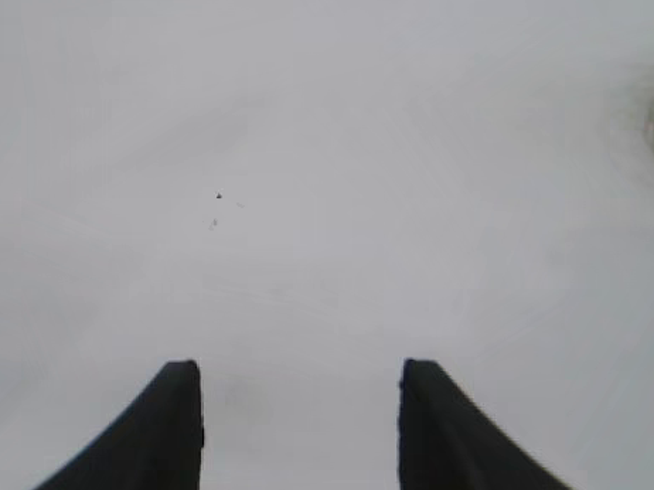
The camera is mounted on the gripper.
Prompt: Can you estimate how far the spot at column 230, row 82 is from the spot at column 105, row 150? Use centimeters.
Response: 9.8 cm

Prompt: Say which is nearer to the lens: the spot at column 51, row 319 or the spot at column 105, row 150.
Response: the spot at column 51, row 319

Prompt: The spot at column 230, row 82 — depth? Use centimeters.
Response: 49.9 cm

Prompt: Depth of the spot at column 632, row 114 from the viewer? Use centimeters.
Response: 49.2 cm

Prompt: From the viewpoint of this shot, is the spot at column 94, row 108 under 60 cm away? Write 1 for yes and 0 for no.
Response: 1

